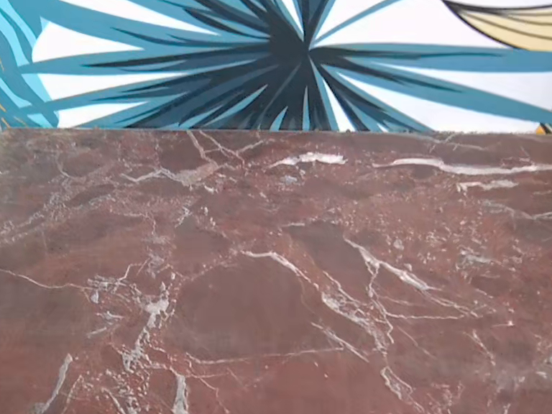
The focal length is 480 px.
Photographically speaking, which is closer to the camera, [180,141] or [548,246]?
[548,246]

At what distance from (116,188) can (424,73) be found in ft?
0.849

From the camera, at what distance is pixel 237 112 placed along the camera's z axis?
1.517 ft

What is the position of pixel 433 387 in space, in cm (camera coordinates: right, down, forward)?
(7.3, 8.4, 25.9)

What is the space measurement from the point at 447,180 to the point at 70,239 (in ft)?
0.880

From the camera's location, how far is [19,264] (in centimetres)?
29.5

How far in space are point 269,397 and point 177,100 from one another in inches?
11.56

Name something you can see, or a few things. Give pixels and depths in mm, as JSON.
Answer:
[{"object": "red marble desk", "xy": [195, 333], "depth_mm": 268}]

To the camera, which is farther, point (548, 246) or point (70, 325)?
point (548, 246)

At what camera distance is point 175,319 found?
0.274 meters

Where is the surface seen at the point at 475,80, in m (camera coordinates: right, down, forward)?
(0.144, -0.088, 0.453)

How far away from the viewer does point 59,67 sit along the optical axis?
1.421ft

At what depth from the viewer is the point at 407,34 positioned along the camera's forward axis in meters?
0.431

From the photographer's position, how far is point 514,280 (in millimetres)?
320

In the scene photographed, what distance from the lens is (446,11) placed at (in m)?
0.424

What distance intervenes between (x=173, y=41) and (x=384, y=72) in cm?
17.4

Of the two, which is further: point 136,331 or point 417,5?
point 417,5

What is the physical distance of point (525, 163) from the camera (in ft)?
1.352
